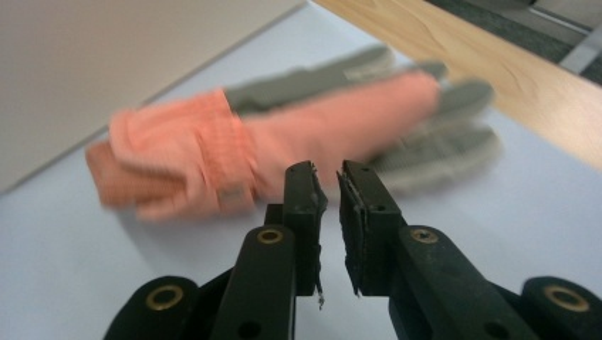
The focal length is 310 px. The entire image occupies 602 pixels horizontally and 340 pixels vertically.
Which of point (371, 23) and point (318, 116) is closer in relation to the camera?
point (318, 116)

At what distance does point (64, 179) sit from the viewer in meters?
0.204

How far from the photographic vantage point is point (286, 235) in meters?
0.073

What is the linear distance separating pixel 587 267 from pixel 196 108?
0.222 m

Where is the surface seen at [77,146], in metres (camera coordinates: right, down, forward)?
(-0.157, -0.016, 0.216)

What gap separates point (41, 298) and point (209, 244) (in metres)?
0.094

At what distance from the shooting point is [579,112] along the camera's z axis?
0.752 feet

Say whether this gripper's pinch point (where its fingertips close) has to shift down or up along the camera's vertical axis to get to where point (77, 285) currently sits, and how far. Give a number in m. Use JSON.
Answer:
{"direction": "down", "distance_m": 0.058}

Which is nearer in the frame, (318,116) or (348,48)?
(318,116)

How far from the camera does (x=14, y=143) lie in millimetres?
187

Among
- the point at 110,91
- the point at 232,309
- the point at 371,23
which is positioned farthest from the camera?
the point at 371,23

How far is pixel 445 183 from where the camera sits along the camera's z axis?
188 mm

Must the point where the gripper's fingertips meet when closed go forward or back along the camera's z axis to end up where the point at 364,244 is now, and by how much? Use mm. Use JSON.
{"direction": "back", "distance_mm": 34}

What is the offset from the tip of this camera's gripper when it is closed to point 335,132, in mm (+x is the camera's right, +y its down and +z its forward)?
(8, -25, 39)

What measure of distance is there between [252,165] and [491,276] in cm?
13.8

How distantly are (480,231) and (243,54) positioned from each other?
215mm

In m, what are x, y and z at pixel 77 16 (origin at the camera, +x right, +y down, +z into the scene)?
(-0.126, -0.087, 0.173)

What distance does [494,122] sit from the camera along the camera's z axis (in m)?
0.210

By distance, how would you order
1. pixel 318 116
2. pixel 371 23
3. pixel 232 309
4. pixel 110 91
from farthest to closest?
pixel 371 23 → pixel 110 91 → pixel 318 116 → pixel 232 309

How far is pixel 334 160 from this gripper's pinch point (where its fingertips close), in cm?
4.2

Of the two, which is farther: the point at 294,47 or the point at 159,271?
the point at 294,47

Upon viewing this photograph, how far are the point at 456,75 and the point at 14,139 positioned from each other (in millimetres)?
317

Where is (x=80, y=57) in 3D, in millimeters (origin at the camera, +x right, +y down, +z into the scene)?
(-134, -68, 186)

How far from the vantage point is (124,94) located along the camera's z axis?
0.218 meters

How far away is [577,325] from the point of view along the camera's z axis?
0.051 meters

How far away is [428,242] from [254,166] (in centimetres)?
9.3

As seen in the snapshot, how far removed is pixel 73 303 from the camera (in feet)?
0.542
